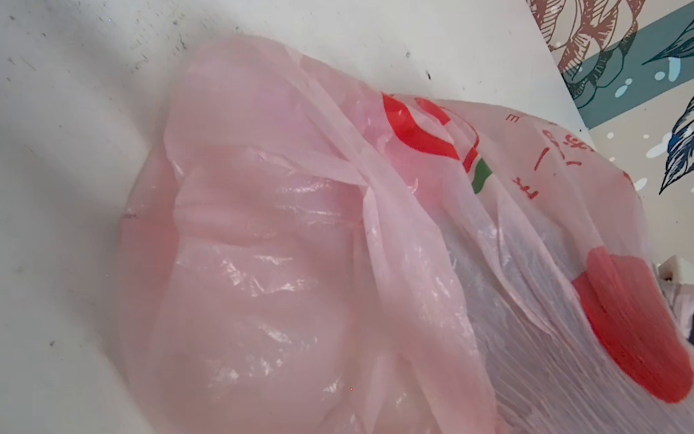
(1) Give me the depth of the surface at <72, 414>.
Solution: Roughly 14 cm.
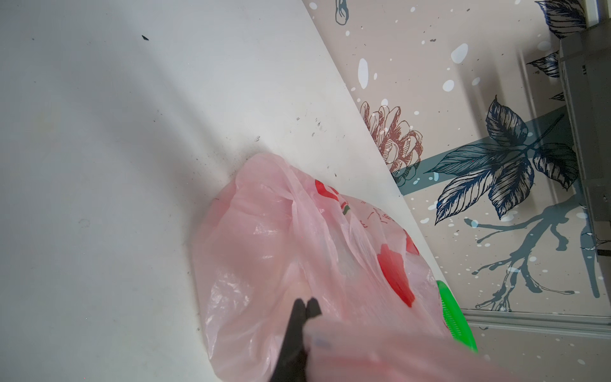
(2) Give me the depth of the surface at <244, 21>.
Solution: Roughly 34 cm.
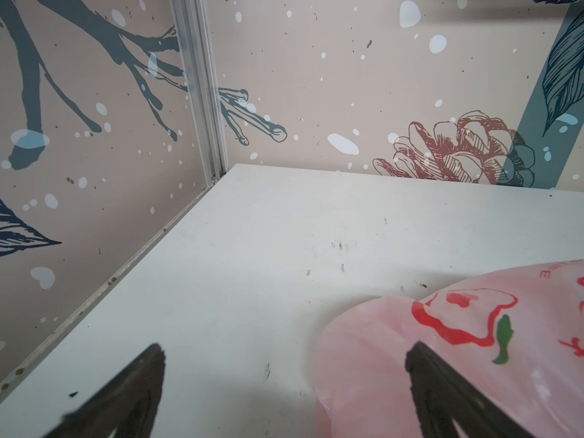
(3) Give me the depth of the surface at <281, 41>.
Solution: Roughly 42 cm.
